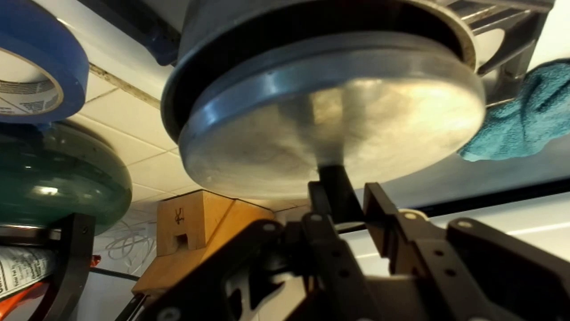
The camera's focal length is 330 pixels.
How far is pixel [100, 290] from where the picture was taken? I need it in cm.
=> Approximately 72 cm.
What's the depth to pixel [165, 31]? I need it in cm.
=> Approximately 22 cm.
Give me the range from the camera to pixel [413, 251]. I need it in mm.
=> Approximately 100 mm.
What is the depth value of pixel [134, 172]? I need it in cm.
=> Approximately 42 cm.
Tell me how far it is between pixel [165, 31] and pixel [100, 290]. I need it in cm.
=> Approximately 71 cm.
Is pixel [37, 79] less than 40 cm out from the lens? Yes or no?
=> Yes.
